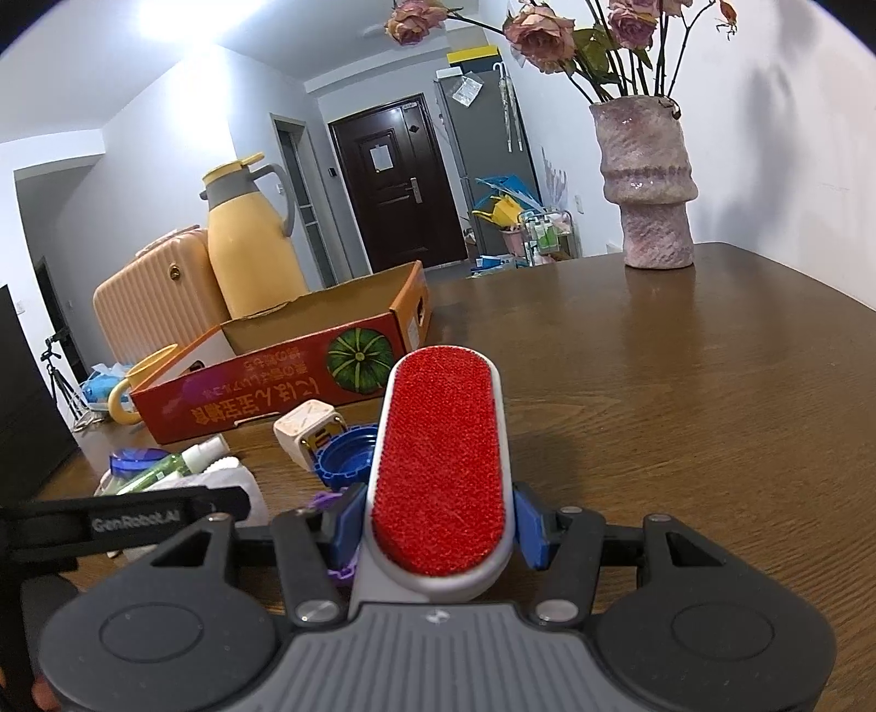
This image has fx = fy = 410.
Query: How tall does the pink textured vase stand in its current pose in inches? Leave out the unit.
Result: 8.8
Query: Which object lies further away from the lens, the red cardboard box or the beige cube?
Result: red cardboard box
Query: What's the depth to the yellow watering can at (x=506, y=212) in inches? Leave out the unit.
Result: 95.5
